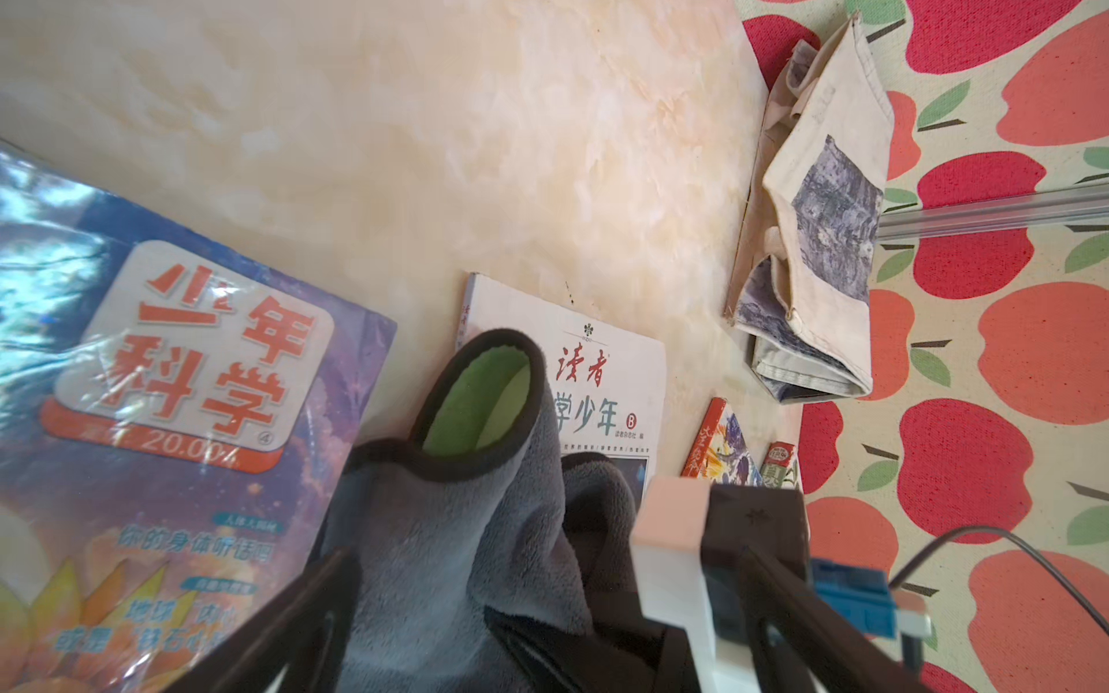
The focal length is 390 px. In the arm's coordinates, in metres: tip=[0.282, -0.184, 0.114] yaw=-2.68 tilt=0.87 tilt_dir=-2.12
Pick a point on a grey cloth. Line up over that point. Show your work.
Grey cloth: at (460, 547)
Where the gripper would land: (383, 458)
Offset right in the image ~ 0.011 m
Offset up in the image ~ -0.023 m
Image right, in the arm's axes = (cos(yaw), sin(yaw)) = (cos(-2.68), sin(-2.68)) = (-0.895, -0.445)
Image up, in the arm's axes = (-sin(yaw), cos(yaw)) = (0.445, -0.895)
Move = offset right * image right + offset up * image up = 0.011 * (-0.895, -0.445) + (-0.023) * (0.445, -0.895) = (-0.020, 0.016) m
New position = tip + move = (0.282, -0.184) + (-0.020, 0.016) = (0.262, -0.168) m
Distance to move = sqrt((-0.020)**2 + 0.016**2) = 0.026 m
Lined up already (within 0.02 m)? 0.026 >= 0.02, so no
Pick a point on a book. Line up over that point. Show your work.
Book: at (606, 364)
Where the gripper would land: (383, 458)
Offset right in the image ~ 0.155 m
Offset up in the image ~ 0.026 m
Image right, in the arm's axes = (cos(yaw), sin(yaw)) = (cos(-2.68), sin(-2.68)) = (-0.895, -0.445)
Image up, in the arm's axes = (-sin(yaw), cos(yaw)) = (0.445, -0.895)
Move = offset right * image right + offset up * image up = 0.155 * (-0.895, -0.445) + 0.026 * (0.445, -0.895) = (-0.127, -0.092) m
New position = tip + move = (0.282, -0.184) + (-0.127, -0.092) = (0.155, -0.276) m
Distance to move = sqrt((-0.127)**2 + (-0.092)**2) = 0.157 m
Lined up already (within 0.02 m)? 0.157 >= 0.02, so no
